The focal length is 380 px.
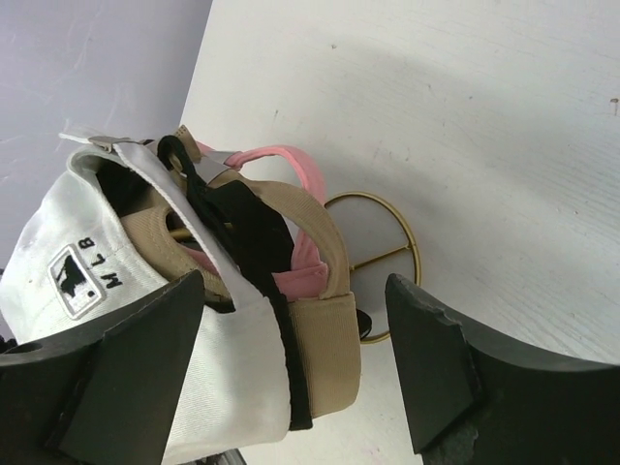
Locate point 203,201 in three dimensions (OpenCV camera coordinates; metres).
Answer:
(-0.049, -0.017, 0.176)

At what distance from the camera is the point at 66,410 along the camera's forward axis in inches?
2.59

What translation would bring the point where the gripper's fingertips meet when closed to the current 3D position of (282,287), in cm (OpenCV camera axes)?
(-0.7, 0.7, 3.2)

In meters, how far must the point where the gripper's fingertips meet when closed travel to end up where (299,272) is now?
0.036

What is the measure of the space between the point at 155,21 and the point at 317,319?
0.558 m

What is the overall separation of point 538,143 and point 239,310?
227mm

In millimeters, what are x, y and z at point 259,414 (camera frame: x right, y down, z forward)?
(-25, 85, 182)

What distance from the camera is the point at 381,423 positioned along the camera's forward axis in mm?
352

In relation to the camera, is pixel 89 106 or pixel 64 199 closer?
pixel 64 199

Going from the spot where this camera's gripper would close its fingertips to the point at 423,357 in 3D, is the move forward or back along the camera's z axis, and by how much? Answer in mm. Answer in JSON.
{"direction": "back", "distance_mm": 48}

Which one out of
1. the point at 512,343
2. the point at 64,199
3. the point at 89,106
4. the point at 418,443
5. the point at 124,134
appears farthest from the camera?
the point at 124,134

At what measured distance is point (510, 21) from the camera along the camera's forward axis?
264mm

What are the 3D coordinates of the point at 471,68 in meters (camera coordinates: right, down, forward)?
(0.122, -0.128, 0.284)

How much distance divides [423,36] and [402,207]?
14.2cm

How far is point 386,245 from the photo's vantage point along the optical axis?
0.341 metres

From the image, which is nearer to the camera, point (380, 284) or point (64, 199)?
point (64, 199)

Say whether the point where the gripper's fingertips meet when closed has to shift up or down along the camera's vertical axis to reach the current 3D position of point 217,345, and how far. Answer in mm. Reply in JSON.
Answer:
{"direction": "down", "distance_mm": 30}

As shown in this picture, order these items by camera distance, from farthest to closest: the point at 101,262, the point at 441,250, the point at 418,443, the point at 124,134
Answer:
the point at 124,134
the point at 441,250
the point at 101,262
the point at 418,443

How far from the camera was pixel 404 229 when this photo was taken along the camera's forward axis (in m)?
0.327

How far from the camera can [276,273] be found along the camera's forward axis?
183 millimetres

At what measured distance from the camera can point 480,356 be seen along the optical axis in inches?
2.82

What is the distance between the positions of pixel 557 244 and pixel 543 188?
3.9cm

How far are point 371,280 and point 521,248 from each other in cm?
13.2

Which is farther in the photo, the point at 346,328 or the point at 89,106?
the point at 89,106

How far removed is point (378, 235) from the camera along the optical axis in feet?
1.138

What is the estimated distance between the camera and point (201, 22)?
585 mm

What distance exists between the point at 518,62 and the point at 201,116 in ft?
1.428
